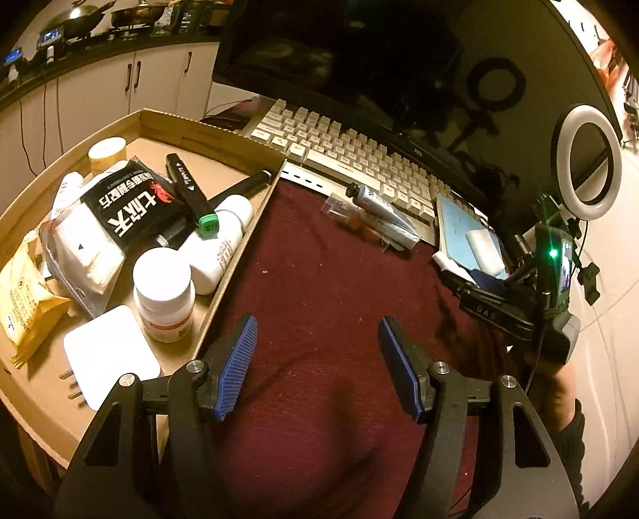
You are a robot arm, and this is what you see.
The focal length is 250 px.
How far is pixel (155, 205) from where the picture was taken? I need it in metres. 0.140 metres
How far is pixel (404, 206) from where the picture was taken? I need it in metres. 0.323 metres
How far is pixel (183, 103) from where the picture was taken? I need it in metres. 1.075 metres
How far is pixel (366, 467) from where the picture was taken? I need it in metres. 0.125 metres
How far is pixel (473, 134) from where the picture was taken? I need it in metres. 0.311 metres
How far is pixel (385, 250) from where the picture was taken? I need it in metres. 0.276 metres
